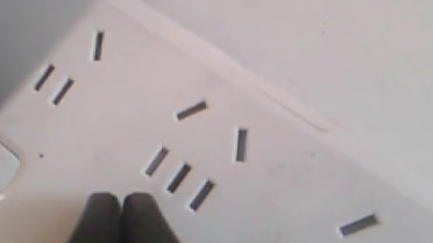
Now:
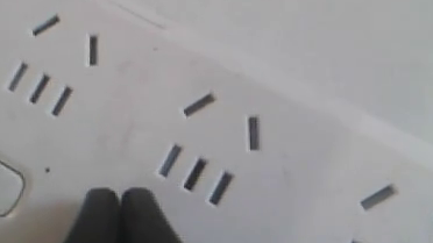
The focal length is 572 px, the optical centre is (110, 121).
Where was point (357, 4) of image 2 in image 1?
out of view
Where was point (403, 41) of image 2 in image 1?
out of view
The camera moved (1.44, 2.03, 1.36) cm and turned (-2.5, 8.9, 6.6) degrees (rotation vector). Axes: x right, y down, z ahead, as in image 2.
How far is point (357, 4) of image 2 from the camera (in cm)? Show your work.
In image 1: out of view, so can't triangulate
Estimated depth ≈ 13.5 cm
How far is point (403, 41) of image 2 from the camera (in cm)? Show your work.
In image 1: out of view, so can't triangulate
Estimated depth ≈ 13.2 cm
